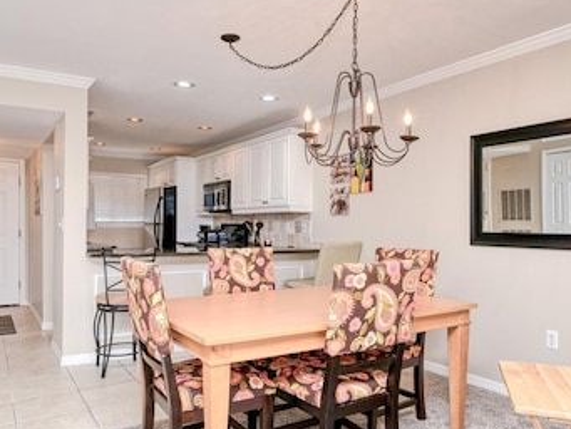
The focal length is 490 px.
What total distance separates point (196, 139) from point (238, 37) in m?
3.49

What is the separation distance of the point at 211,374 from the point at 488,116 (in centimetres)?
284

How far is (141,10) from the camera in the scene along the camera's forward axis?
280 centimetres

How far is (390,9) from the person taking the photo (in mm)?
2854

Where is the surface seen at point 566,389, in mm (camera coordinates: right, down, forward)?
(875, 553, 1545)

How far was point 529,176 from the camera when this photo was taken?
11.0ft

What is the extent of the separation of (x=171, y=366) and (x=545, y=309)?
99.1 inches

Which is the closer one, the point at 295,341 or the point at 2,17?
the point at 295,341

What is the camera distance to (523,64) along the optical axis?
136 inches

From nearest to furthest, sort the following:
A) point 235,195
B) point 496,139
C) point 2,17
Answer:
point 2,17 → point 496,139 → point 235,195

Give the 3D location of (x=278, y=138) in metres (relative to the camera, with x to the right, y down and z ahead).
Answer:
(-0.09, -0.79, 5.29)

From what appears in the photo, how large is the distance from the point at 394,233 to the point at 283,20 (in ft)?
6.79

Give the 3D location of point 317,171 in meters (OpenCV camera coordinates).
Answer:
(0.31, -0.43, 5.21)

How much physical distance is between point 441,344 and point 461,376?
1423 mm

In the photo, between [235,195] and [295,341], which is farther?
[235,195]

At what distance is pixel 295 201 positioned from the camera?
5167mm

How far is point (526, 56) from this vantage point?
3.43 m

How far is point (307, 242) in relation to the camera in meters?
5.29

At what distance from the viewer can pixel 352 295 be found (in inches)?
74.6

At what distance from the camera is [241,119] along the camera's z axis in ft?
17.8

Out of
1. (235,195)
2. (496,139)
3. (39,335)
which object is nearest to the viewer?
(496,139)

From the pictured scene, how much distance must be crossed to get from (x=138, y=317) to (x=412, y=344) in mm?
1550
